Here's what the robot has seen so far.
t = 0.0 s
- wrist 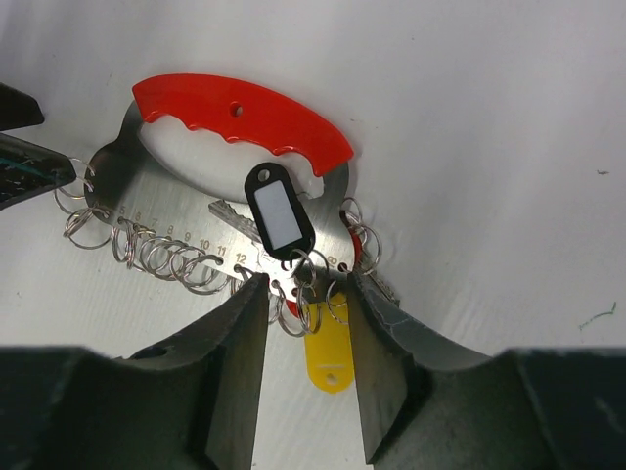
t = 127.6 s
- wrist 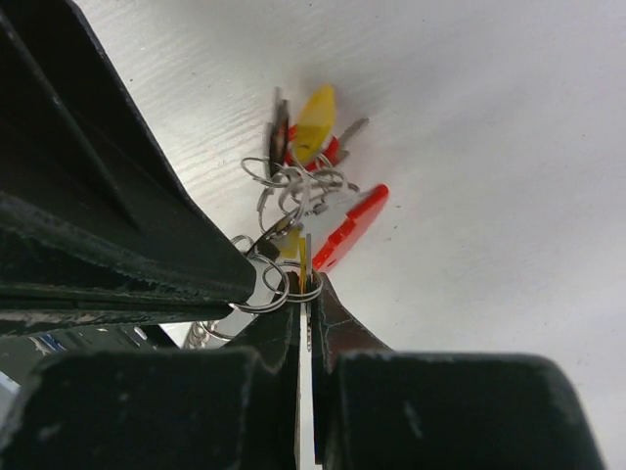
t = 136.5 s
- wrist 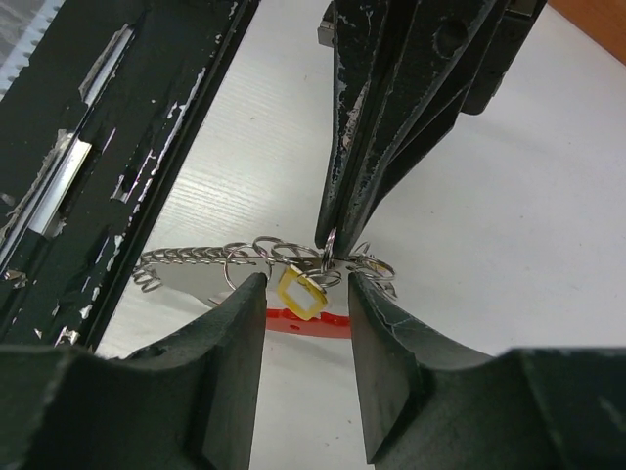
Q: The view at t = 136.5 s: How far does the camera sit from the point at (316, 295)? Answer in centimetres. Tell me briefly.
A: The point at (316, 295) sits 15.8 centimeters from the camera.
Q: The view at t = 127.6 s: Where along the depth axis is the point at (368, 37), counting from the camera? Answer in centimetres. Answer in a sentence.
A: Along the camera's viewing axis, the point at (368, 37) is 16.3 centimeters out.
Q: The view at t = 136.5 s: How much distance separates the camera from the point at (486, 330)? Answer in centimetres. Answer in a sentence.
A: In camera coordinates, the point at (486, 330) has a depth of 28.8 centimeters.
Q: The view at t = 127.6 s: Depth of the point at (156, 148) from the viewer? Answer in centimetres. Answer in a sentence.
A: The distance from the camera to the point at (156, 148) is 9.1 centimeters.
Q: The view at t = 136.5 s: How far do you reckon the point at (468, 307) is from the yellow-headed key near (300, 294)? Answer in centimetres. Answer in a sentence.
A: As the crow flies, the point at (468, 307) to the yellow-headed key near (300, 294) is 17.9 centimeters.
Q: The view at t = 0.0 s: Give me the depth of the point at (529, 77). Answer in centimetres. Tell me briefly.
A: The depth of the point at (529, 77) is 15.5 centimeters.
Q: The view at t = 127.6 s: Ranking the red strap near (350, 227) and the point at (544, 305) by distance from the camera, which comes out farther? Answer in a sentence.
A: Measured from the camera, the farther of the red strap near (350, 227) and the point at (544, 305) is the point at (544, 305).
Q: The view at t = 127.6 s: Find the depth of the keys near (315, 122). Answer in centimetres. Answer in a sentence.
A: Measured from the camera, the keys near (315, 122) are 17.2 centimeters away.
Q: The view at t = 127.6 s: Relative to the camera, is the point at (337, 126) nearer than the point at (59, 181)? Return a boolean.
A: False
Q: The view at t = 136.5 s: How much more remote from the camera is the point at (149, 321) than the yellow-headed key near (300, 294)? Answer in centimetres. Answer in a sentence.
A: Relative to the yellow-headed key near (300, 294), the point at (149, 321) is further back by 8.7 centimeters.
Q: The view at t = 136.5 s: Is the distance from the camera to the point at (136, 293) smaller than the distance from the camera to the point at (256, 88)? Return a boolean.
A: True
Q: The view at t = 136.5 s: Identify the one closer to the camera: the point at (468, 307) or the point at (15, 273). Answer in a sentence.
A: Depth-wise, of the point at (468, 307) and the point at (15, 273), the nearer is the point at (15, 273).
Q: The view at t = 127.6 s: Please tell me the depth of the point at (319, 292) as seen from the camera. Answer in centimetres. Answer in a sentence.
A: Measured from the camera, the point at (319, 292) is 11.8 centimeters away.
